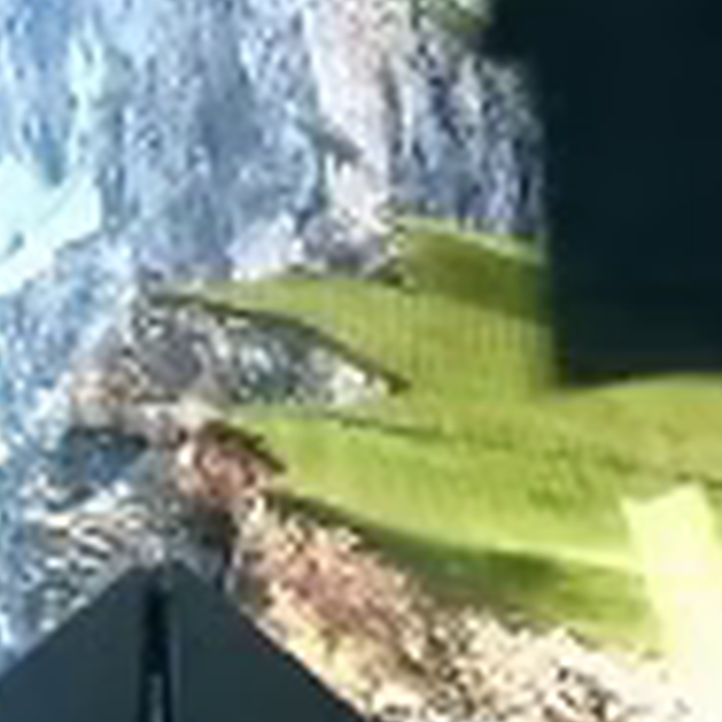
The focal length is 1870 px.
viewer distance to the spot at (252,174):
21.8 in
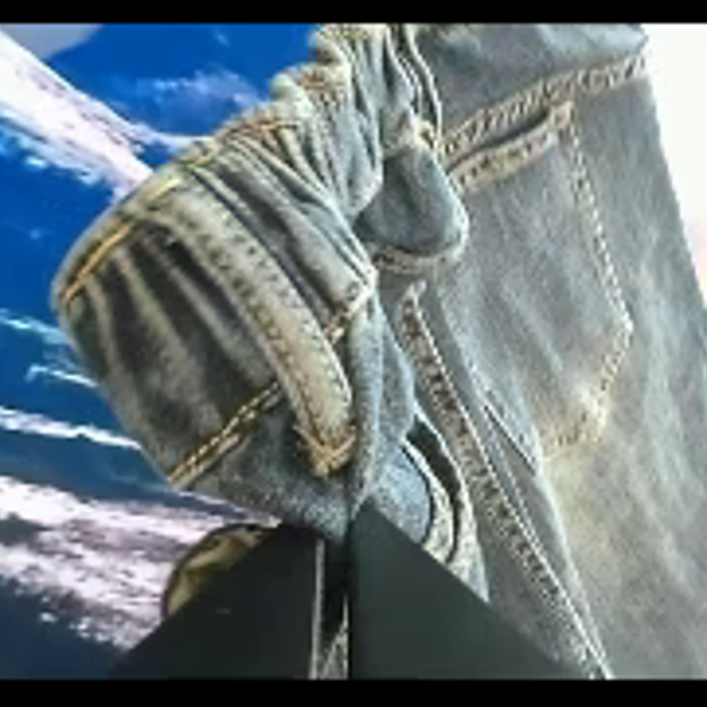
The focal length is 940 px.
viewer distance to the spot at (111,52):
11.6 in
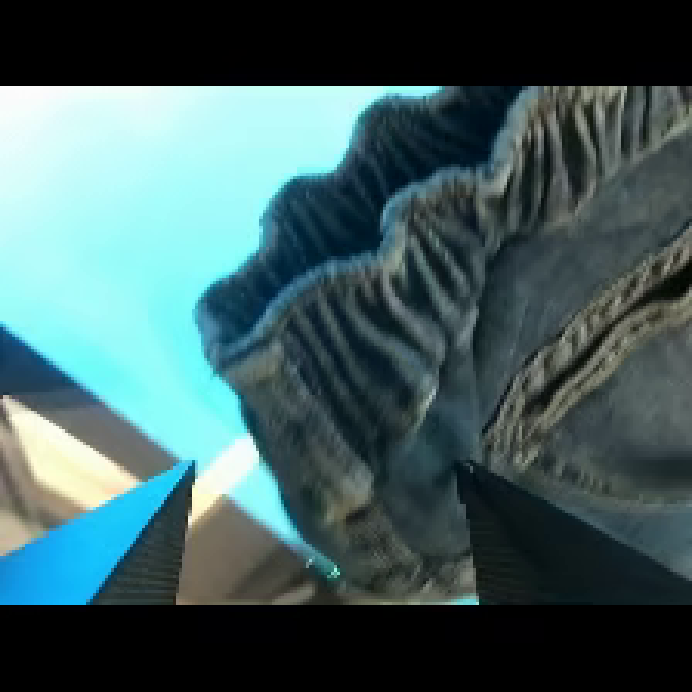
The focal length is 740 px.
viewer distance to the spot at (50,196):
6.7 in
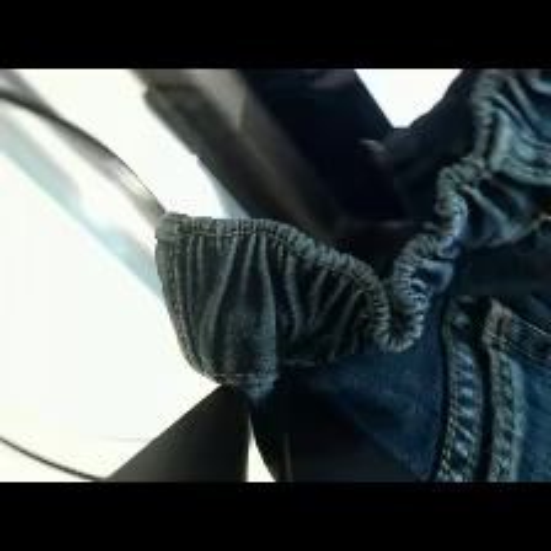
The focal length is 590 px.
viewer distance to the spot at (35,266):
10.6 in
